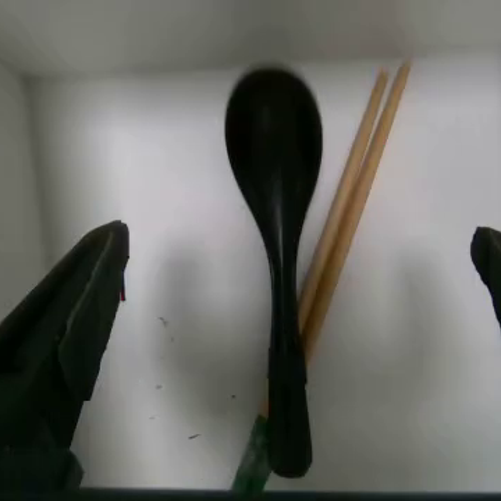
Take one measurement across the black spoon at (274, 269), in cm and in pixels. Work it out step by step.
Actual size ≈ 17.7 cm
Endpoints: (274, 68), (274, 472)
Size in the image = 472 − 68 = 404 px
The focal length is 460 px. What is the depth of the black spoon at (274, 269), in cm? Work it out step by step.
Distance = focal length × actual size ÷ size in the image = 460 × 17.7 ÷ 404 = 20.2 cm
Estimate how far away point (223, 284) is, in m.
0.21
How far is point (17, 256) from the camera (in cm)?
17.2
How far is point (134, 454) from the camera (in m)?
0.20
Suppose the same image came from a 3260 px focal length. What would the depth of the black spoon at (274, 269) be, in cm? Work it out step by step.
Distance = focal length × actual size ÷ size in the image = 3260 × 17.7 ÷ 404 = 142.8 cm
